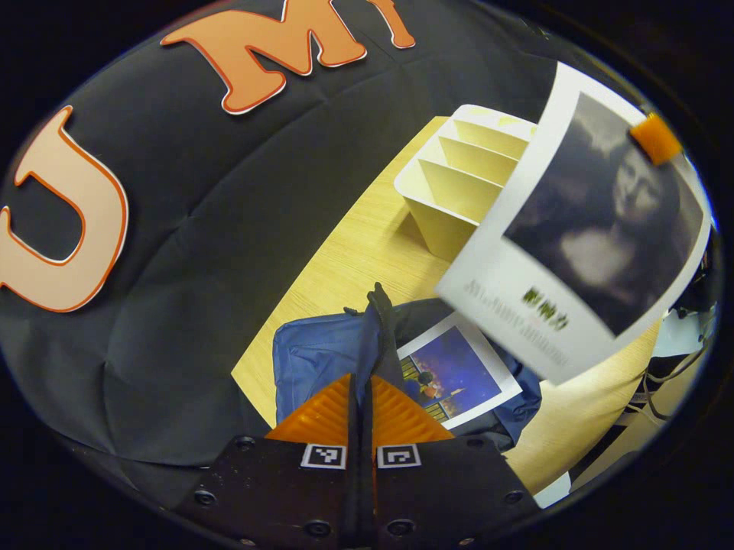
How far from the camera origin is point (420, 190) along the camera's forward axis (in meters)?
0.39

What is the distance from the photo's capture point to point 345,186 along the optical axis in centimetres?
56.8

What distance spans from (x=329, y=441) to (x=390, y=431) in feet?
0.08

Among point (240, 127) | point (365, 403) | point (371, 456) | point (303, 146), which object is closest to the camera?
point (371, 456)

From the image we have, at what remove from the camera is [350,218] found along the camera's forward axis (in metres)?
0.61

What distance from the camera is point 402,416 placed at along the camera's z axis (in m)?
0.09

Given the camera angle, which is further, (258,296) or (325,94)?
(258,296)

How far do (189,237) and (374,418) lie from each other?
38.7cm

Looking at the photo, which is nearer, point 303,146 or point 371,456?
point 371,456

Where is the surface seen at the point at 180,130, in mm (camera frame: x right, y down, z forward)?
(-250, -230, 200)

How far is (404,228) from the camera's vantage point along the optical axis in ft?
1.75

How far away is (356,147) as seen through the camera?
1.732 ft

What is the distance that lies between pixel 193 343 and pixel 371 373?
446 millimetres

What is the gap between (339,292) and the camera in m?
0.51

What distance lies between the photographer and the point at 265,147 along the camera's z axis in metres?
0.34

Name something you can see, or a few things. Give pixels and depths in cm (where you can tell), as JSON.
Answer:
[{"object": "bookshelf", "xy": [467, 176], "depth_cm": 33.6}, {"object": "blue schoolbag", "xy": [316, 355]}, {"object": "night-sky cover", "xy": [456, 374]}, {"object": "dark portrait cover", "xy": [590, 237]}, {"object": "dark strap", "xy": [378, 321]}, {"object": "wooden table", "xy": [353, 252], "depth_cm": 55.1}]

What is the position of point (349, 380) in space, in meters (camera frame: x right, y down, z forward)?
(-0.009, 0.070, 0.130)

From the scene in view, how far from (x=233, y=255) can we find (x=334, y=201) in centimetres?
28.3
